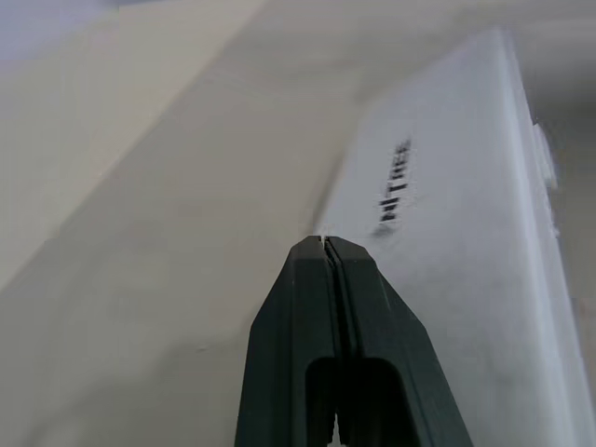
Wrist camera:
### What's the distance from my viewpoint to point (314,290)?
A: 144 mm B: 69 mm
B

### What's the distance from my viewpoint to point (343,355)?
A: 263 mm B: 162 mm C: 62 mm D: 100 mm
C

### What's the distance from my viewpoint to point (357,419)?
A: 31 mm B: 7 mm C: 64 mm D: 15 mm
C

### What's the distance from my viewpoint to point (486,302)?
A: 86 mm B: 42 mm C: 10 mm D: 21 mm
A

### What's the distance from my viewpoint to point (417,165)?
A: 136 mm B: 279 mm
A

